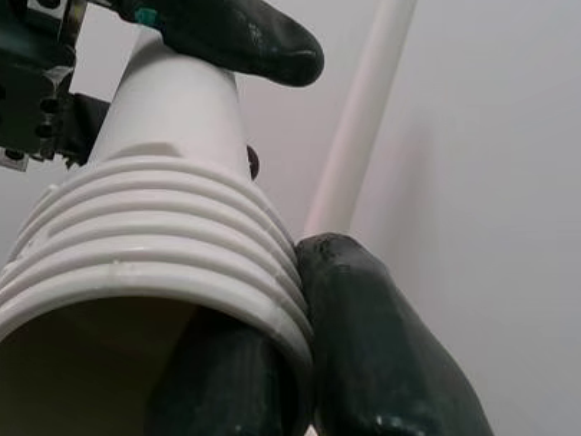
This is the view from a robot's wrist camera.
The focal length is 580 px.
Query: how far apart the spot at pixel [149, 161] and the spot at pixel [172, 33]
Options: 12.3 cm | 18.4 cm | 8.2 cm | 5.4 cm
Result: 8.2 cm
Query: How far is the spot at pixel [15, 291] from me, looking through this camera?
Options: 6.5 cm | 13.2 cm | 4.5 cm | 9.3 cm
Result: 6.5 cm
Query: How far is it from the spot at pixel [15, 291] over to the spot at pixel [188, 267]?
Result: 2.1 cm
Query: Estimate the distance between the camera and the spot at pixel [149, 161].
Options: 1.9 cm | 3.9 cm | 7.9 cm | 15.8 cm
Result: 7.9 cm
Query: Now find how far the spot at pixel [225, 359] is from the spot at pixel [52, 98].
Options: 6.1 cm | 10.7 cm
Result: 10.7 cm
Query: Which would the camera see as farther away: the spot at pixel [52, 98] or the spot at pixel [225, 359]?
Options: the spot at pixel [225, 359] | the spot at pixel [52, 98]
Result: the spot at pixel [52, 98]
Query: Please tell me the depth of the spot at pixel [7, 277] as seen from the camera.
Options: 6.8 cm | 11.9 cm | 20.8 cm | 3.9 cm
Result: 6.8 cm
